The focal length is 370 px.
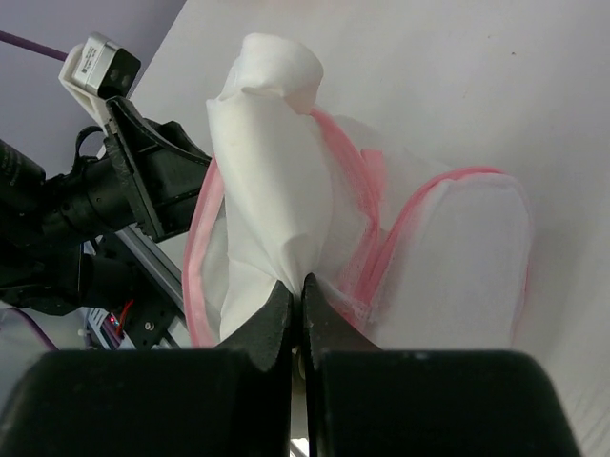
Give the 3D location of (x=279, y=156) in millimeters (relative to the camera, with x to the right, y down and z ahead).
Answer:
(-8, -25, 130)

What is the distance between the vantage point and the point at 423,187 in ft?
0.97

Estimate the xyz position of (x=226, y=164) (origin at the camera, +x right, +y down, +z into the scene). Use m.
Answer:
(-0.027, -0.023, 0.129)

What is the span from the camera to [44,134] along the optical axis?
61.5 centimetres

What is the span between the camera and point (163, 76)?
58.8 cm

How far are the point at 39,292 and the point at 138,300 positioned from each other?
0.375 feet

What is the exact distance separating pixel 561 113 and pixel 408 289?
179 mm

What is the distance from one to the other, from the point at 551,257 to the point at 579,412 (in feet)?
0.32

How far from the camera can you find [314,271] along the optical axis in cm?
13.7

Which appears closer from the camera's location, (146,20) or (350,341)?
(350,341)

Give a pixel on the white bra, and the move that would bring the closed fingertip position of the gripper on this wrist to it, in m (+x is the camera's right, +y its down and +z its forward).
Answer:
(271, 190), offset (-0.009, -0.034, -0.023)

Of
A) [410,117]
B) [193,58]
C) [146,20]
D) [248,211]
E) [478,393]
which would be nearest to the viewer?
[478,393]

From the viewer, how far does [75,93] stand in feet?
0.88

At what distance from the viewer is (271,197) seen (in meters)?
0.13

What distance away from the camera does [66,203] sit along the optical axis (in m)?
0.28

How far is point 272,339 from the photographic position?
3.31 inches

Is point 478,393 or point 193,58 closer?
point 478,393

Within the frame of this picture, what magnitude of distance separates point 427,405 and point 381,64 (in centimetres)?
38.8
